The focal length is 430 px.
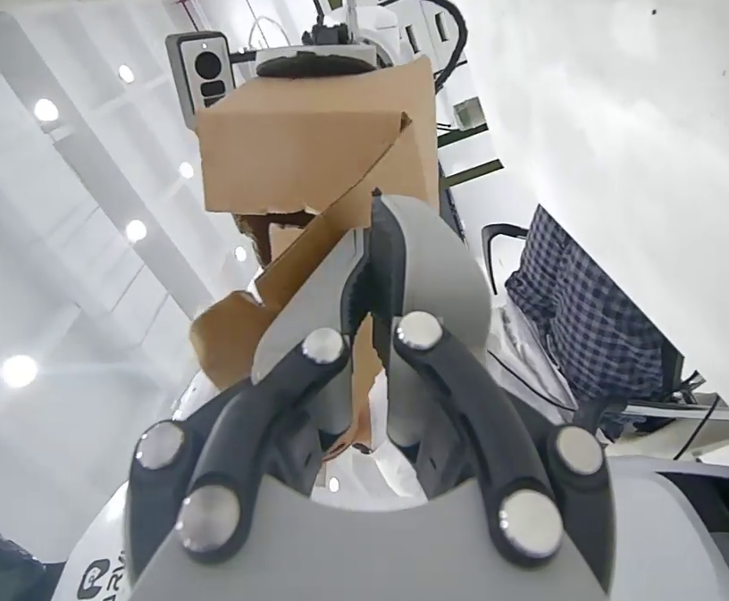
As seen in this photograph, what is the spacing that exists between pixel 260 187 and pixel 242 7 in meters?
7.46

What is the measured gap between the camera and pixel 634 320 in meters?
0.65

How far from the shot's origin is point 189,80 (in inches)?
10.27

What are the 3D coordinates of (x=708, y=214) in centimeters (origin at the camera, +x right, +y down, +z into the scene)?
(18.5, -4.4, 20.8)

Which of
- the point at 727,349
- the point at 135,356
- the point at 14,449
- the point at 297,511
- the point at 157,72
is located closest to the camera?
the point at 297,511

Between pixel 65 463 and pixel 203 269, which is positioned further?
pixel 203 269

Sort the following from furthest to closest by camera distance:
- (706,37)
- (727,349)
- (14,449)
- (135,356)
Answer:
1. (135,356)
2. (14,449)
3. (727,349)
4. (706,37)

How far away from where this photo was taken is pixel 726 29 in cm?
13.6

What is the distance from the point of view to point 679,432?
829 millimetres

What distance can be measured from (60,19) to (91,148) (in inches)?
59.19

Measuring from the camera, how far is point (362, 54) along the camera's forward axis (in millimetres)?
186

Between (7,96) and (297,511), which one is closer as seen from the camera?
(297,511)

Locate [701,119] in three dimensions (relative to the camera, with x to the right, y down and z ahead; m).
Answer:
(0.162, -0.085, 0.177)

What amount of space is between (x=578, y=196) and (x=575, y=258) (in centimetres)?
29.5

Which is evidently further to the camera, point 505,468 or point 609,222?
point 609,222

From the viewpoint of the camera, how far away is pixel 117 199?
15.535ft

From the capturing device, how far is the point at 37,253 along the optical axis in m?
4.02

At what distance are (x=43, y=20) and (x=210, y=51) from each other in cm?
571.1

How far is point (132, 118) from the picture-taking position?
4.93m

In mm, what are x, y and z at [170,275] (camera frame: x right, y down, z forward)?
(-2409, -326, 5334)

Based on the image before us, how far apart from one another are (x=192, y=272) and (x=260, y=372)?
569.8cm

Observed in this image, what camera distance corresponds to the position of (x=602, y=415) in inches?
30.14

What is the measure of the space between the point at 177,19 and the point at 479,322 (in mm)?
7838
